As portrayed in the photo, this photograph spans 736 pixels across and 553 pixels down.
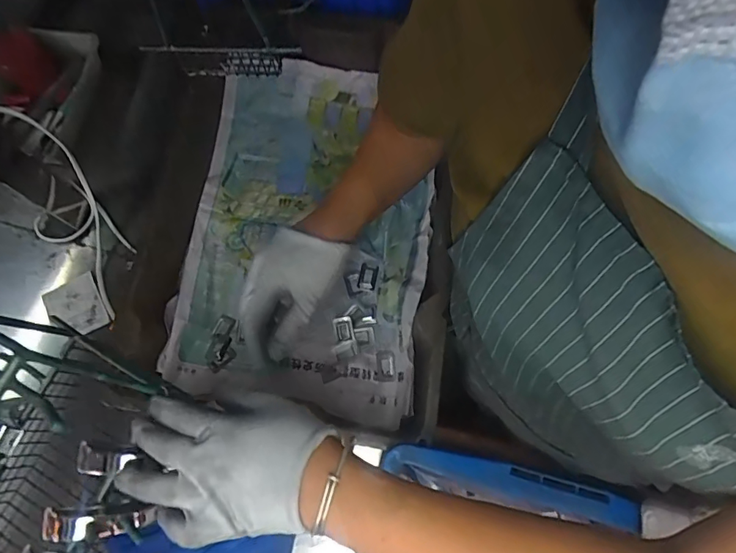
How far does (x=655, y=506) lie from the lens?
0.421 meters

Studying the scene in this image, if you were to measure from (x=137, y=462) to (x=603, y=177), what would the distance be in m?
0.347

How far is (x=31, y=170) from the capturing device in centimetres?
64.6

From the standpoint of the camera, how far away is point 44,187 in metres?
0.664

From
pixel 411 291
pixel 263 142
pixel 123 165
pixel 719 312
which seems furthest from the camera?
pixel 123 165

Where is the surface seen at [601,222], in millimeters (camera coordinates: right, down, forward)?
(112, -26, 231)

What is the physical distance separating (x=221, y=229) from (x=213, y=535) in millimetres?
491

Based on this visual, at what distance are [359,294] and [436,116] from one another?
38.2 centimetres

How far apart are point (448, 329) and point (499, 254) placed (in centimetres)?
28.1

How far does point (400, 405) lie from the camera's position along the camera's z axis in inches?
25.43

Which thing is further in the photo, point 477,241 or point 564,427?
point 564,427

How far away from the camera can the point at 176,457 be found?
315 millimetres

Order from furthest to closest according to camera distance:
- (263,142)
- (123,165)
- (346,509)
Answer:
(123,165) > (263,142) > (346,509)

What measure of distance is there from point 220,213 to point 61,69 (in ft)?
1.514

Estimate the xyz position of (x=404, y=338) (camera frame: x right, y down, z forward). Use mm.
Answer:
(50, 83, 647)

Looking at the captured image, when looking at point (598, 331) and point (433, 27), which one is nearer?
point (598, 331)

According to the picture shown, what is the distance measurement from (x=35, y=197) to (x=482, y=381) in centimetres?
63.4

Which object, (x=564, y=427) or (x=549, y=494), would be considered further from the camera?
(x=549, y=494)

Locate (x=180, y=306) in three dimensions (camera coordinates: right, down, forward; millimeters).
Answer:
(-253, 40, 649)

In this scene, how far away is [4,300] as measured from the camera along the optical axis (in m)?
0.750

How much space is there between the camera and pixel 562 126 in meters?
0.234

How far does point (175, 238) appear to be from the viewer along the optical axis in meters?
0.676

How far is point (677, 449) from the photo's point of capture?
25.3 centimetres
